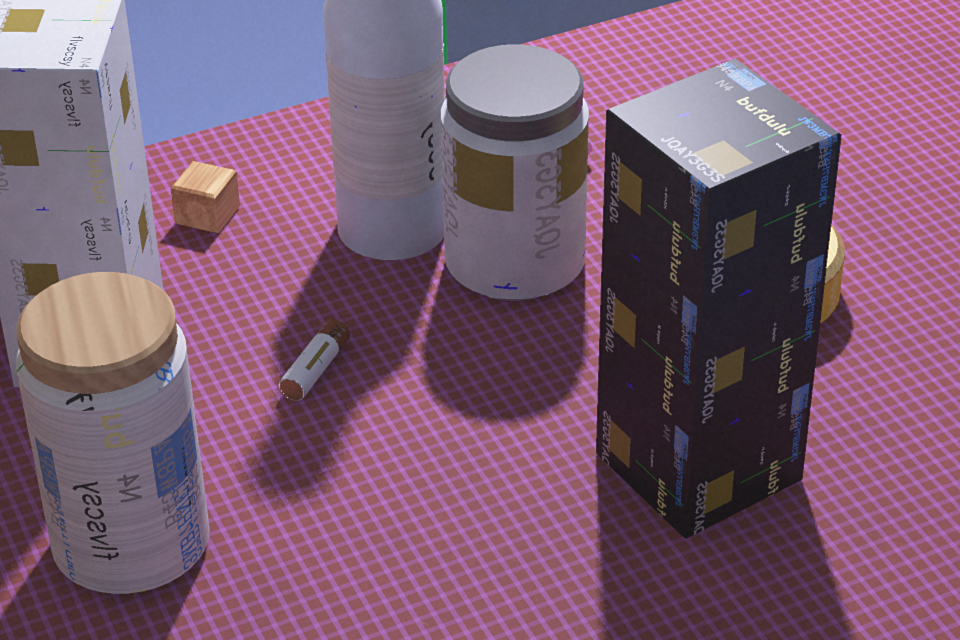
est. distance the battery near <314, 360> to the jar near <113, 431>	187 millimeters
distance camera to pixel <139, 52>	2586 millimeters
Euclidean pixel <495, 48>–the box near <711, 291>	250 millimeters
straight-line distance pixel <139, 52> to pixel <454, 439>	1618 millimeters
